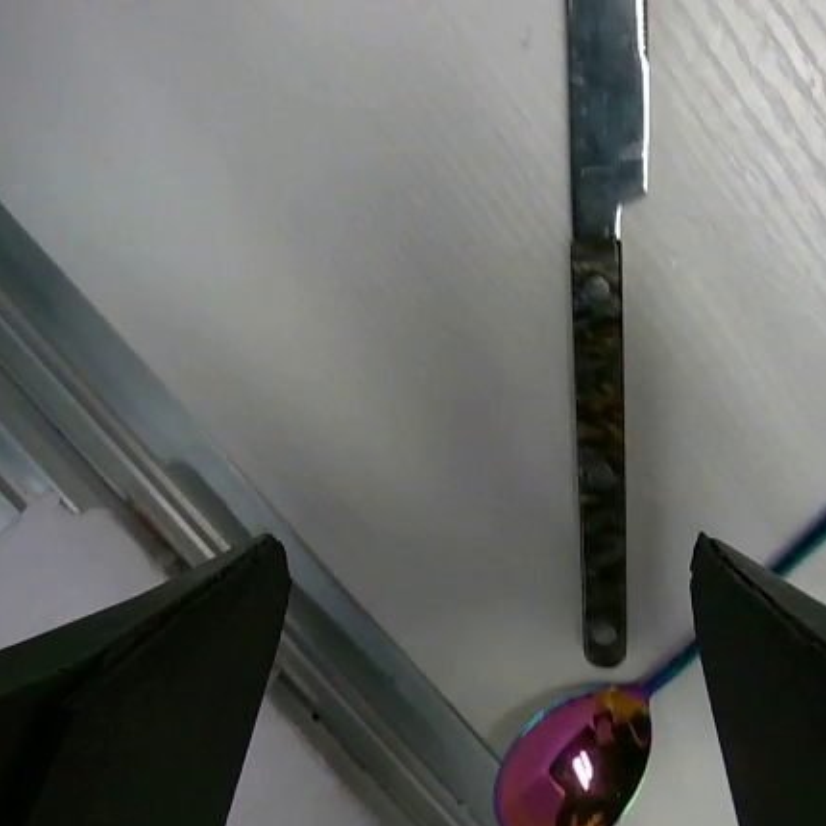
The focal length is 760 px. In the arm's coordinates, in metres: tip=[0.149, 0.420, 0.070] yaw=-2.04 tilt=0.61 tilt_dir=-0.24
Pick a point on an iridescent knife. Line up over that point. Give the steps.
Iridescent knife: at (598, 365)
Spot straight below the gripper: (529, 474)
Error right in the picture ≈ 0.017 m
Error up in the picture ≈ 0.030 m
Picture right, in the arm's axes = (cos(yaw), sin(yaw)) = (cos(-2.04), sin(-2.04)) = (-0.452, -0.892)
Picture up, in the arm's axes = (-sin(yaw), cos(yaw)) = (0.892, -0.452)
Move = error right · picture right + error up · picture up = 0.017 · (-0.452, -0.892) + 0.030 · (0.892, -0.452) = (0.019, -0.029) m
Goal = tip + move = (0.149, 0.420) + (0.019, -0.029) = (0.168, 0.391) m
Distance to move = √(0.019² + (-0.029)²) = 0.035 m
Lined up already (within 0.02 m)? 0.035 ≥ 0.02, so no
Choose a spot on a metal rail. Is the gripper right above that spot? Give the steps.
Metal rail: at (116, 412)
Spot straight below the gripper: (529, 474)
Error right in the picture ≈ -0.122 m
Error up in the picture ≈ 0.011 m
Picture right, in the arm's axes = (cos(yaw), sin(yaw)) = (cos(-2.04), sin(-2.04)) = (-0.452, -0.892)
Picture up, in the arm's axes = (-sin(yaw), cos(yaw)) = (0.892, -0.452)
Move = error right · picture right + error up · picture up = -0.122 · (-0.452, -0.892) + 0.011 · (0.892, -0.452) = (0.065, 0.104) m
Goal = tip + move = (0.149, 0.420) + (0.065, 0.104) = (0.214, 0.524) m
Distance to move = √(0.065² + 0.104²) = 0.123 m
Lined up (within 0.02 m)? 0.123 ≥ 0.02, so no
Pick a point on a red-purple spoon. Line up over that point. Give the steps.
Red-purple spoon: at (577, 773)
Spot straight below the gripper: (529, 474)
Error right in the picture ≈ 0.017 m
Error up in the picture ≈ -0.081 m
Picture right, in the arm's axes = (cos(yaw), sin(yaw)) = (cos(-2.04), sin(-2.04)) = (-0.452, -0.892)
Picture up, in the arm's axes = (-sin(yaw), cos(yaw)) = (0.892, -0.452)
Move = error right · picture right + error up · picture up = 0.017 · (-0.452, -0.892) + (-0.081) · (0.892, -0.452) = (-0.080, 0.021) m
Goal = tip + move = (0.149, 0.420) + (-0.080, 0.021) = (0.069, 0.441) m
Distance to move = √((-0.080)² + 0.021²) = 0.083 m
Lined up already (within 0.02 m)? 0.083 ≥ 0.02, so no
